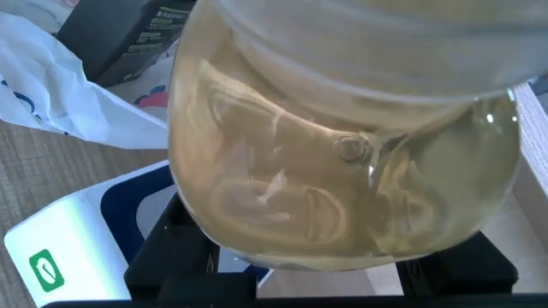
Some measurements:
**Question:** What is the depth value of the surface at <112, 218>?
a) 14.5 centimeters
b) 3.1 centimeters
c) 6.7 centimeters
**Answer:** a

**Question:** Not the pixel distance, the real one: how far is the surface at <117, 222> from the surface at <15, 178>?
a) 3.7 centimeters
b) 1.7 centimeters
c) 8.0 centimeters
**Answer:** c

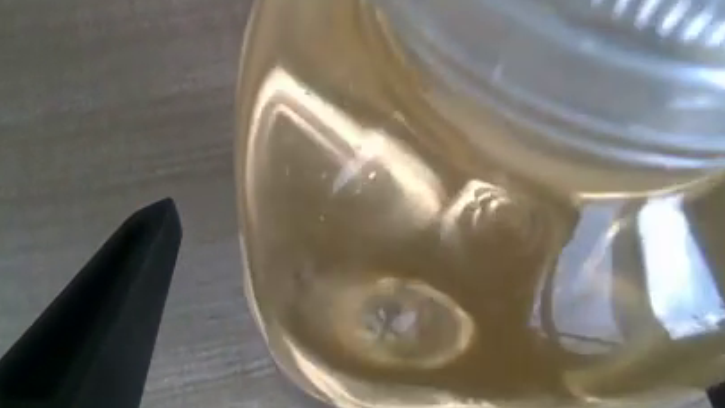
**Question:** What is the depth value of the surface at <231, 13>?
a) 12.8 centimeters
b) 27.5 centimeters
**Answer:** b

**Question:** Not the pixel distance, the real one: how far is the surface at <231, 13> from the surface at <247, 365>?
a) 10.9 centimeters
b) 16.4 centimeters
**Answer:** b

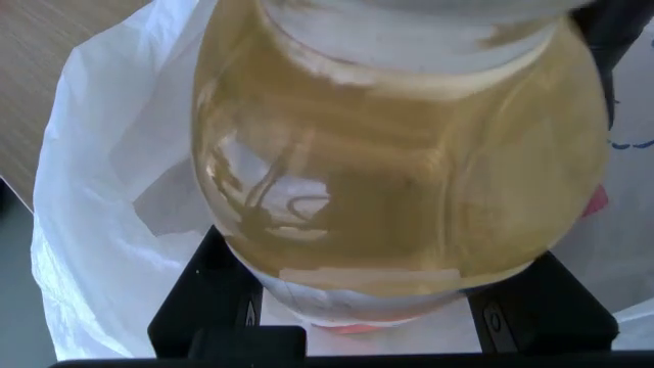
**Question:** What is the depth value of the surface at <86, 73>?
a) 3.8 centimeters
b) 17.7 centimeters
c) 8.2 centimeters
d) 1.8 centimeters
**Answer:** b

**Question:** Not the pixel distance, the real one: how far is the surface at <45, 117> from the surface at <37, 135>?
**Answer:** 1.6 centimeters.

